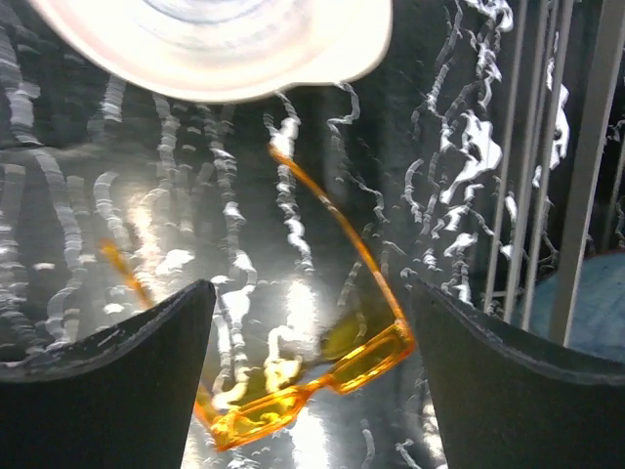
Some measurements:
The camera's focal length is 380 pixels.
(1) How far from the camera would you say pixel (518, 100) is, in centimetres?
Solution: 23.7cm
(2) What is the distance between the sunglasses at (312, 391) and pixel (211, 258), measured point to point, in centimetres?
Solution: 11.5cm
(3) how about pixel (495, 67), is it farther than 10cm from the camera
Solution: yes
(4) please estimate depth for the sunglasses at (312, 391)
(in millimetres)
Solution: 264mm
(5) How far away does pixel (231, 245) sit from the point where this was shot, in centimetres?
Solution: 24.4cm
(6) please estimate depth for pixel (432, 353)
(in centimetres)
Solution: 12.4cm
